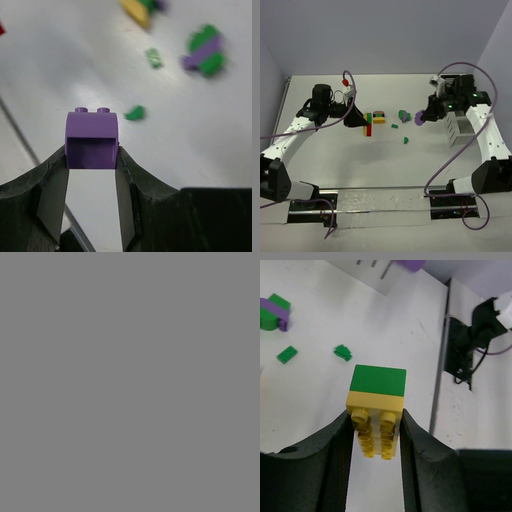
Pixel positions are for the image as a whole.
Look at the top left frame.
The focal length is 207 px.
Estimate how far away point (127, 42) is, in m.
0.38
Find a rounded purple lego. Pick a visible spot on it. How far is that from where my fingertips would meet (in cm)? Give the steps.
Where the fingertips would meet: at (92, 150), depth ~ 14.9 cm
Rounded purple lego: at (91, 137), depth ~ 12.2 cm
Forward = object depth - fingertip depth = 12.2 - 14.9 = -2.7 cm
Right of the fingertips ~ 0.0 cm
Down from the fingertips ~ -1.1 cm
Total distance = sqrt(forward**2 + right**2 + down**2) = sqrt((-2.7)**2 + 0.0**2 + (-1.1)**2) = 2.9 cm
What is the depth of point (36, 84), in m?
0.47
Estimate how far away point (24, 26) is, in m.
0.48
